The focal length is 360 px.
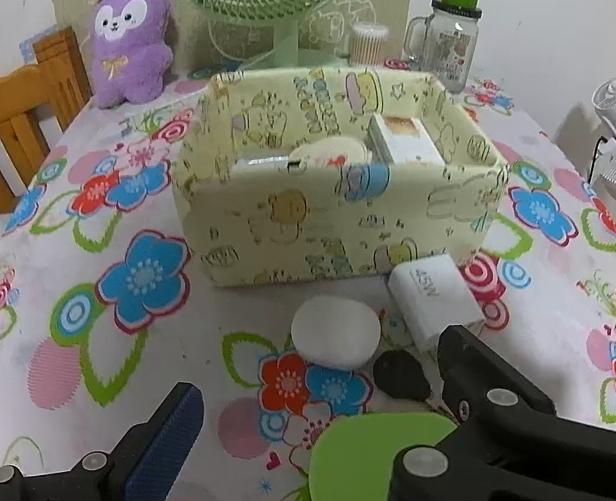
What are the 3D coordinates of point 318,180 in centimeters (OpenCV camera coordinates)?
(0.5, -3.5, 17.7)

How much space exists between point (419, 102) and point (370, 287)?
0.578ft

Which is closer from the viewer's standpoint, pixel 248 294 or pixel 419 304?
pixel 419 304

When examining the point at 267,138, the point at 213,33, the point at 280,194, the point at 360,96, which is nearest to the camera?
the point at 280,194

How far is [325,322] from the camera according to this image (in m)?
0.216

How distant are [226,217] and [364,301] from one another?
11.1cm

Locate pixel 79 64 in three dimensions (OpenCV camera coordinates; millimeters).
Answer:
(-394, -326, 468)

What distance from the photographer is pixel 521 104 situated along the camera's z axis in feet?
2.101

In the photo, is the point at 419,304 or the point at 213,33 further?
the point at 213,33

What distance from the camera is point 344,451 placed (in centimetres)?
17.3

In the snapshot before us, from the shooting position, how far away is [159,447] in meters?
0.079

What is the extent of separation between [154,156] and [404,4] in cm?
46.2

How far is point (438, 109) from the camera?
0.878 feet

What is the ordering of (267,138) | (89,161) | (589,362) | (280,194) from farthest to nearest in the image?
(89,161), (267,138), (589,362), (280,194)

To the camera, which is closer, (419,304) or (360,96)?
(419,304)

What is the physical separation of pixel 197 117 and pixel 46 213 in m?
0.234

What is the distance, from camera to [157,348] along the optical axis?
0.729 feet

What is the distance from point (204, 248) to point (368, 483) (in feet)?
0.535

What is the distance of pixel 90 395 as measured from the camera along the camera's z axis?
198 mm

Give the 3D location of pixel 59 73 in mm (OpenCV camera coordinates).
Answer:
(-420, -307, 449)

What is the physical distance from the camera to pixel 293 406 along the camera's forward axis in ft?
0.649

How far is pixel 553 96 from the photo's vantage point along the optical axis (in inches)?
24.23

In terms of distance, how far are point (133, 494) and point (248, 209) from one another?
14.7cm
